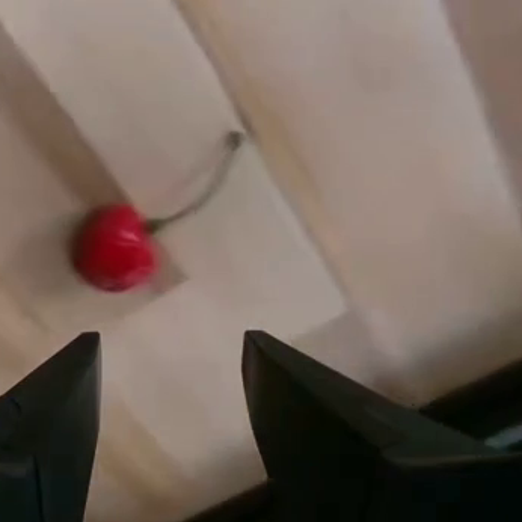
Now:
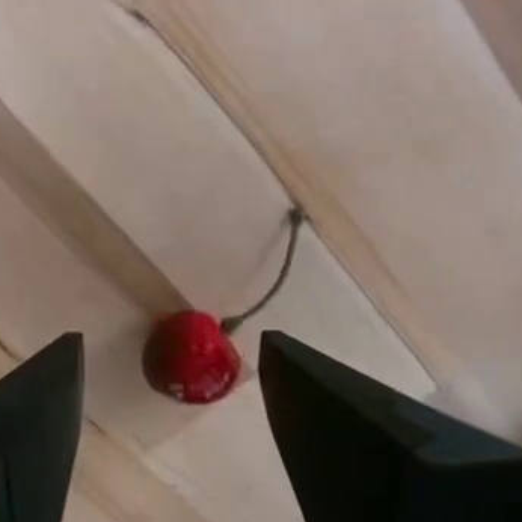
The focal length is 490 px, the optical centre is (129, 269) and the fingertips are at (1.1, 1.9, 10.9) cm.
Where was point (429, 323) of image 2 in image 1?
[347, 250]
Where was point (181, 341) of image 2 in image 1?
[114, 233]
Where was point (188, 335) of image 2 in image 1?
[120, 227]
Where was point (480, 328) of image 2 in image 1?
[392, 260]
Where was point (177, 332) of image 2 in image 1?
[111, 225]
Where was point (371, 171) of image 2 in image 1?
[315, 99]
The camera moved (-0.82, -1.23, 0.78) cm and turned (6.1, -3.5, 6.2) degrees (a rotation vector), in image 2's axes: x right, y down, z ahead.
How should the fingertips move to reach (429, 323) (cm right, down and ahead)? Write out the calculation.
Same point in image 1: (347, 250)
Lens distortion: small
Without the rotation = (347, 250) rotated by (-6.1, 3.5, -6.2) degrees = (383, 277)
Shift in x = 383 - 429 = -46 px
Pixels from centre = 383 - 129 = 254 px
Depth = (focal length × move right - pixels from centre × move ahead) / shift = (490 × (-0.82) - 254 × 0.78) / (-46) = (-401.8 - 198.12) / (-46) = -599.92 / (-46) = 13.0 cm
Right of the camera = (x - centre x) × depth / focal length = (429 - 129) × 13.0 / 490 = 8.0 cm
Down from the camera = (y - centre y) × depth / focal length = (323 - 269) × 13.0 / 490 = 1.4 cm
Offset = (right, down, depth) - fingertips = (8.0, 1.4, 13.0) - (1.1, 1.9, 10.9) = (6.9, -0.5, 2.1) cm
Between the fingers? no
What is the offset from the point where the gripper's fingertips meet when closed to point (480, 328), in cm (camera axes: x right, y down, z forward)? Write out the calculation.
Same point in image 1: (392, 260)
Lens distortion: small
Without the rotation = (392, 260) rotated by (-6.1, 3.5, -6.2) degrees = (432, 282)
Shift in x = 432 - 480 = -48 px
Pixels from centre = 432 - 129 = 303 px
Depth = (focal length × move right - pixels from centre × move ahead) / shift = (490 × (-0.82) - 303 × 0.78) / (-48) = (-401.8 - 236.34) / (-48) = -638.14 / (-48) = 13.3 cm
Right of the camera = (x - centre x) × depth / focal length = (480 - 129) × 13.3 / 490 = 9.5 cm
Down from the camera = (y - centre y) × depth / focal length = (328 - 269) × 13.3 / 490 = 1.6 cm
Offset = (right, down, depth) - fingertips = (9.5, 1.6, 13.3) - (1.1, 1.9, 10.9) = (8.4, -0.3, 2.4) cm
Between the fingers? no
